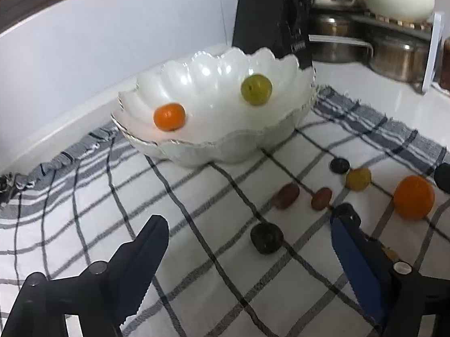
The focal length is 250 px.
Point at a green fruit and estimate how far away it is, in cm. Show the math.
Position in the image: (255, 88)
Opposite edges: (245, 78), (268, 100)
Apparent size = √((268 - 245)² + (100 - 78)²) = 32 px
Actual size ≈ 4.7 cm
Distance from the camera = focal length · actual size / apparent size = 250 · 4.7 / 32 = 36.7 cm
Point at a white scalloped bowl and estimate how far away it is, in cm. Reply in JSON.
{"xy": [239, 131], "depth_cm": 22.3}
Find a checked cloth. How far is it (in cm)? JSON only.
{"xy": [228, 322], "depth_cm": 15.8}
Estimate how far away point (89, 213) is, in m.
0.252
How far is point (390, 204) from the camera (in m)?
0.226
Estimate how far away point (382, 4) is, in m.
0.354
